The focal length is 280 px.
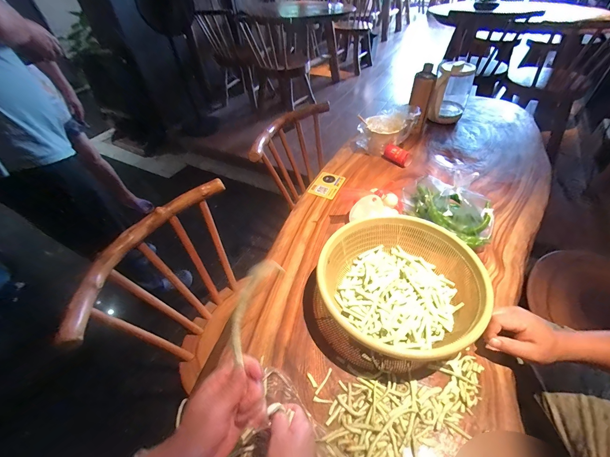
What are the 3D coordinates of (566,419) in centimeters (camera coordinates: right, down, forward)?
(53.4, 38.9, 55.5)

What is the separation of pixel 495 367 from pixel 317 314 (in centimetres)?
35.5

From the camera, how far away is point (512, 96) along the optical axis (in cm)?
214.1

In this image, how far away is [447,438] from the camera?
0.45 metres

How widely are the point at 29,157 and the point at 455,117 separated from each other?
1595 mm

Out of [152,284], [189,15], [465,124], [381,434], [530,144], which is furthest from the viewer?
[189,15]

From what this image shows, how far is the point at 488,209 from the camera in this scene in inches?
27.55

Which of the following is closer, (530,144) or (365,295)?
(365,295)

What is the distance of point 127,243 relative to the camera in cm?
68.4

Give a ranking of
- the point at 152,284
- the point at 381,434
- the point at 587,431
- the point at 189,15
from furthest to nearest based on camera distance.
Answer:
1. the point at 189,15
2. the point at 152,284
3. the point at 587,431
4. the point at 381,434

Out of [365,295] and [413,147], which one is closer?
[365,295]

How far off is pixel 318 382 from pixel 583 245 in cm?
148.9

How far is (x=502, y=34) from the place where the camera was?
5.921ft

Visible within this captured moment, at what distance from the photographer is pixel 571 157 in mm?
1842

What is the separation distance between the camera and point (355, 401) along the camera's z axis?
493 millimetres

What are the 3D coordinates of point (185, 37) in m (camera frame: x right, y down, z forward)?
(-0.977, -1.571, 2.332)

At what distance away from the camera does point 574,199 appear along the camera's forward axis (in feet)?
5.30

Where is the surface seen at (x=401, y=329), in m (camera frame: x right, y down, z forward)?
(0.182, 0.190, 0.521)

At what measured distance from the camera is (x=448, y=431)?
45.4 cm

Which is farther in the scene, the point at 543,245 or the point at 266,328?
the point at 543,245

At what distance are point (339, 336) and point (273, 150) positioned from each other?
875mm

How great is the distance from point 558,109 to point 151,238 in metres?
2.66

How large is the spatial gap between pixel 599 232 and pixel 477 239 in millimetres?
1259
